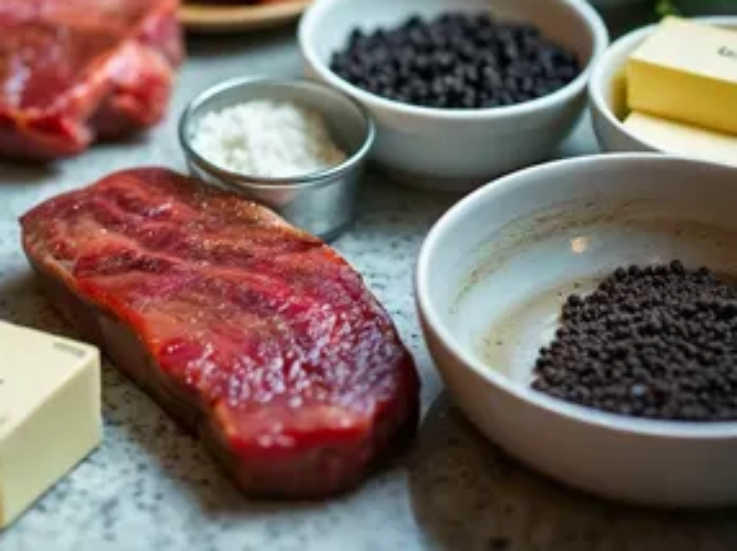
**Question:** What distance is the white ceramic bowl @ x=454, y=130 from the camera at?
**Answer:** That's 1.08 meters.

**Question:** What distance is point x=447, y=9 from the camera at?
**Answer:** That's 1.19 meters.

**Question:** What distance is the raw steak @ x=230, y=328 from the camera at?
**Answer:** That's 0.99 meters.

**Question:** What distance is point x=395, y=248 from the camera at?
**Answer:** That's 1.08 meters.

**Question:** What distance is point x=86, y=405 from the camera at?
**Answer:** That's 0.96 meters.

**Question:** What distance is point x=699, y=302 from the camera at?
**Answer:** That's 0.99 meters.

